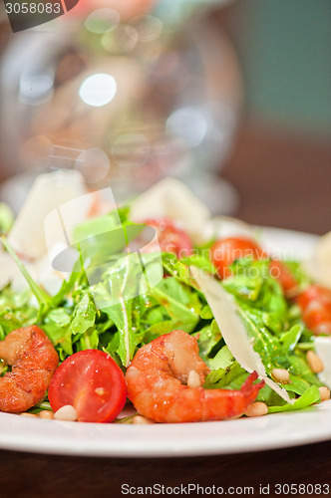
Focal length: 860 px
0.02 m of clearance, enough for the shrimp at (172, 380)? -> no
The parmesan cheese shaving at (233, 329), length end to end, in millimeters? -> 70 mm
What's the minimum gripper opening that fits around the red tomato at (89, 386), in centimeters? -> 2.7 cm
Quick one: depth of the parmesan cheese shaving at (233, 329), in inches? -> 14.1 in
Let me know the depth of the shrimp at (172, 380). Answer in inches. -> 12.8 in
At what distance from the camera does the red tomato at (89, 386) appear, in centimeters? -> 32.7 cm
